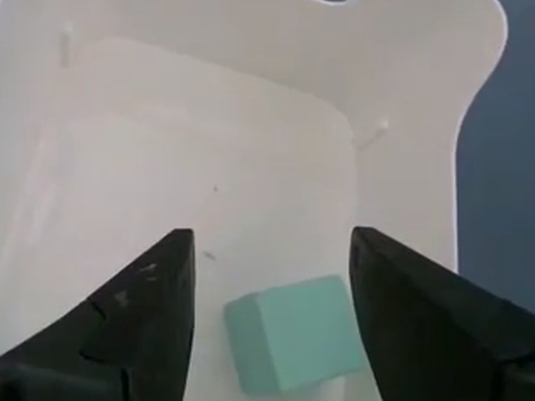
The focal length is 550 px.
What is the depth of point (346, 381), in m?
0.190
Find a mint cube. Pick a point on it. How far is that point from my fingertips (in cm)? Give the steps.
Where the fingertips would meet: pixel (268, 260), depth ≈ 11.0 cm
Mint cube: pixel (297, 337), depth ≈ 16.0 cm
Ahead = object depth − fingertip depth = 16.0 − 11.0 = 5.0 cm
Right of the fingertips ≈ 1.3 cm
Down from the fingertips ≈ 3.2 cm
Straight-line distance = √(ahead² + right² + down²) = √(5.0² + 1.3² + 3.2²) = 6.1 cm
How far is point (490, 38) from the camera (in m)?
0.168
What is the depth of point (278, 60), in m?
0.216
